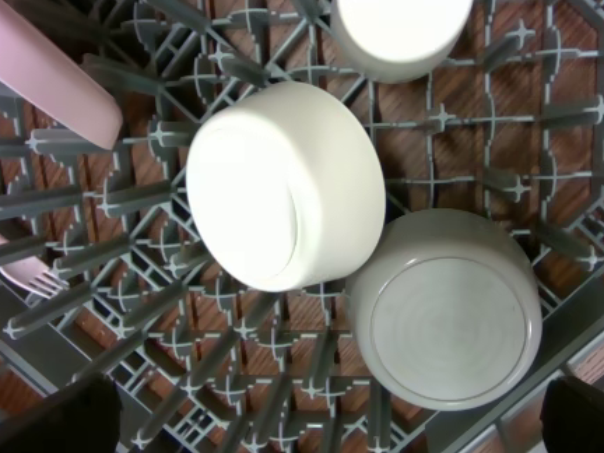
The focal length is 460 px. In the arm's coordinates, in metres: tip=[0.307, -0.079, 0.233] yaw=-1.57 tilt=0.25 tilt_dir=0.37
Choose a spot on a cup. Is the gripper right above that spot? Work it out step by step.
Cup: at (443, 313)
Spot straight below the gripper: (356, 244)
Error right in the picture ~ 0.047 m
Error up in the picture ~ -0.036 m
Picture right, in the arm's axes = (cos(yaw), sin(yaw)) = (cos(-1.57), sin(-1.57)) = (0.001, -1.000)
Picture up, in the arm's axes = (-sin(yaw), cos(yaw)) = (1.000, 0.001)
Move = error right * picture right + error up * picture up = 0.047 * (0.001, -1.000) + (-0.036) * (1.000, 0.001) = (-0.036, -0.047) m
Target = tip + move = (0.307, -0.079) + (-0.036, -0.047) = (0.271, -0.126) m
Length of the move = sqrt((-0.036)**2 + (-0.047)**2) = 0.059 m
Lined up (within 0.02 m)? 0.059 >= 0.02, so no
